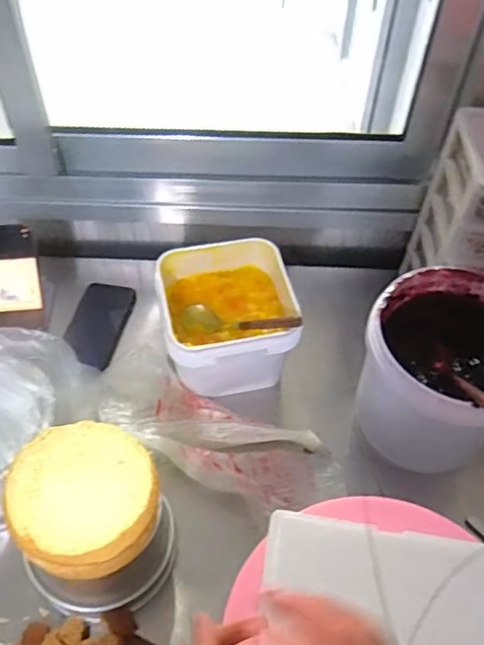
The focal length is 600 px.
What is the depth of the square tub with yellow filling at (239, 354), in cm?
80.8
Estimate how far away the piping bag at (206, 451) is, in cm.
75.4
